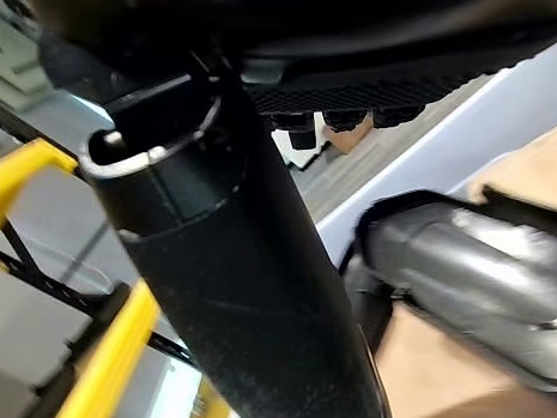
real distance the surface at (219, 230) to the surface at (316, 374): 4.0 centimeters
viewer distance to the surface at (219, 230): 6.1 centimeters
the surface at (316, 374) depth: 7.8 centimeters
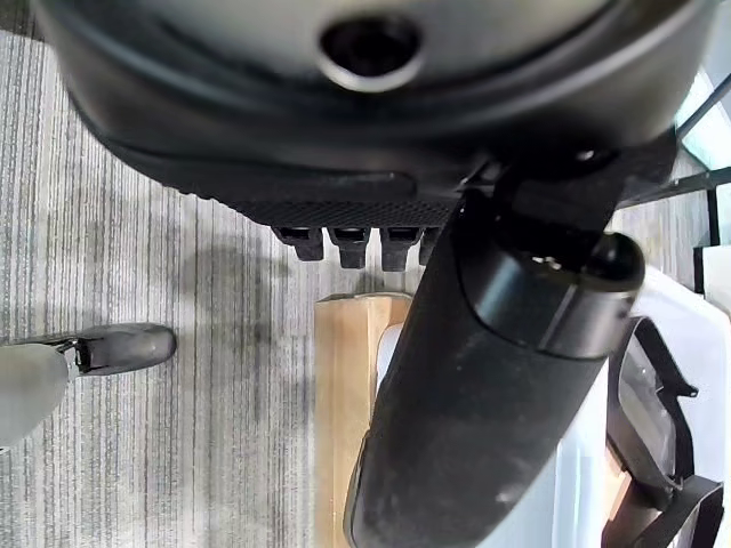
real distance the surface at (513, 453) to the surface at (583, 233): 4.7 centimeters
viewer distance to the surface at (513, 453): 7.4 centimeters
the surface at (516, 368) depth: 6.6 centimeters
